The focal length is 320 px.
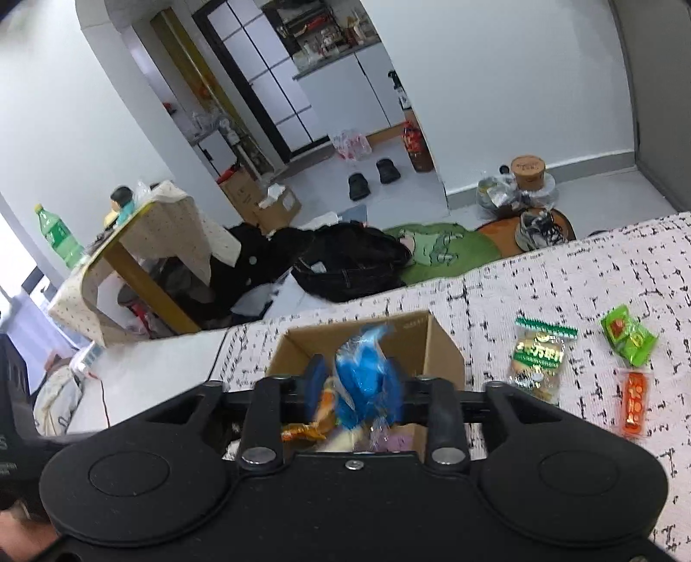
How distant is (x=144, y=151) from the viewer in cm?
126.3

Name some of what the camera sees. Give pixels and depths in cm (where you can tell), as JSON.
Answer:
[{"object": "orange packet", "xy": [634, 404]}, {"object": "box", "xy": [445, 351], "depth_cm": 24.4}, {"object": "green-white biscuit pack", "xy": [537, 359], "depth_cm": 24.4}, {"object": "blue snack packet", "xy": [362, 376], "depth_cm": 13.1}, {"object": "green packet", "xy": [627, 340], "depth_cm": 19.9}]

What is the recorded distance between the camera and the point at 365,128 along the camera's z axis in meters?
2.274

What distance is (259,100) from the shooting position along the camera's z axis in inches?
104.82

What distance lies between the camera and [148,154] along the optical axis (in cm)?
127.9

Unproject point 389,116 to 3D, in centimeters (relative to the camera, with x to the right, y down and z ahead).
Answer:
(25.6, -126.2, 218.0)

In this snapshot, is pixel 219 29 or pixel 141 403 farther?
pixel 219 29

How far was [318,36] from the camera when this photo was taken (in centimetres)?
197.1

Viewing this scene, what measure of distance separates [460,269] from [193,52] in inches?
123.85

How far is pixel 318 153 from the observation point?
9.277 feet

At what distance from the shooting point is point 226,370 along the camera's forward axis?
0.476m

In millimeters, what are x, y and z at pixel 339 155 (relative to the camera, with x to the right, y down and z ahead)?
(-120, -995, 2354)

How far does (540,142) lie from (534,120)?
0.319 feet

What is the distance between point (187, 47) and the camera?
2158mm

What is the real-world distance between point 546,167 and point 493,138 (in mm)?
261

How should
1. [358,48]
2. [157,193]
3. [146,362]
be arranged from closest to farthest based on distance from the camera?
1. [146,362]
2. [157,193]
3. [358,48]

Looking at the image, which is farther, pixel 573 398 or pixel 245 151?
pixel 245 151

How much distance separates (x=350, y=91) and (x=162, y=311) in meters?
1.991
